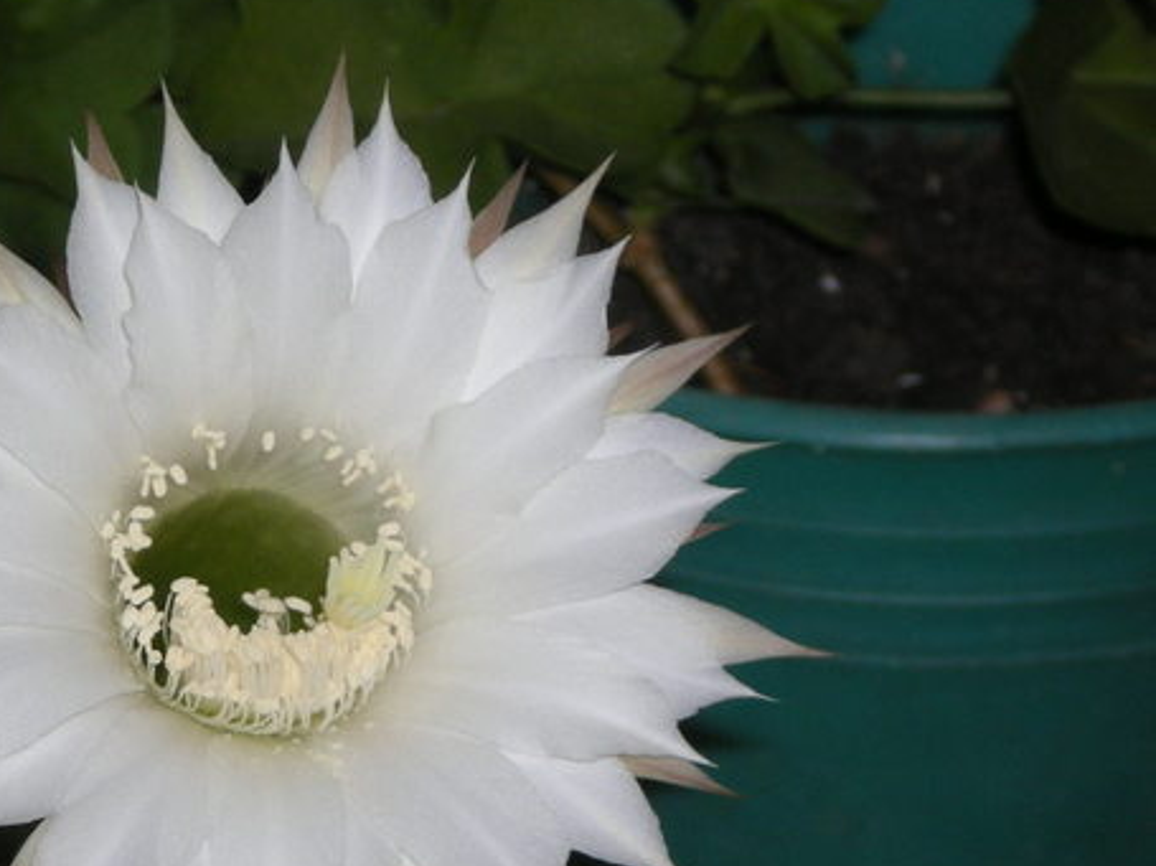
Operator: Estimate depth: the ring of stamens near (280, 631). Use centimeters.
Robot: 39.9 cm
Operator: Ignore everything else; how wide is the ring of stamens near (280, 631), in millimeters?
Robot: 37 mm
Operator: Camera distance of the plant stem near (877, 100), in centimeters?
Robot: 52.0 cm
